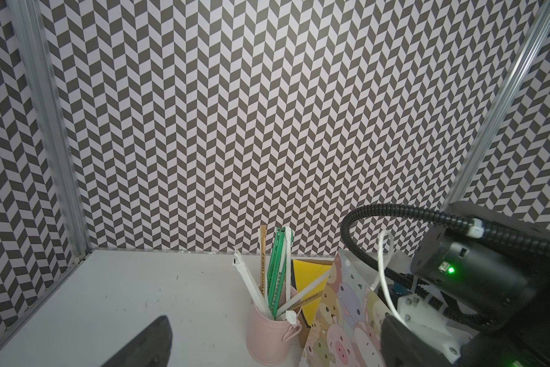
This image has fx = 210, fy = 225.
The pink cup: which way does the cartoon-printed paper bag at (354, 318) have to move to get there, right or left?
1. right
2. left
2.
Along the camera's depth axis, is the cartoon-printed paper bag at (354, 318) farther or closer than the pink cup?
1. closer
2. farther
1.
